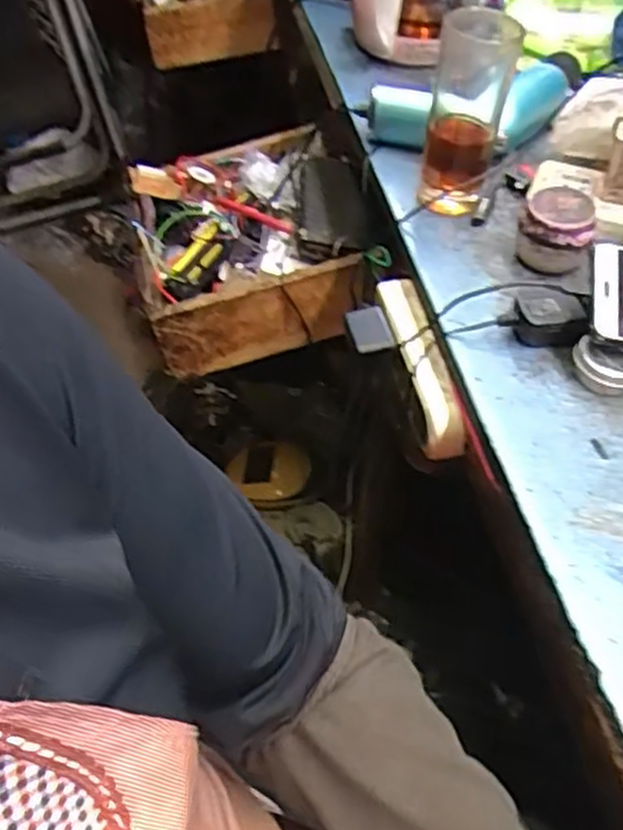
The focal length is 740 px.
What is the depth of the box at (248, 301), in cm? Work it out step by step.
Endpoints: (147, 319), (360, 253)
Real size ≈ 26.8 cm
Size in pixels = √((360 − 147)² + (319 − 253)²) = 223 px
Distance from the camera = focal length × real size / size in pixels = 740 × 26.8 / 223 = 88.9 cm
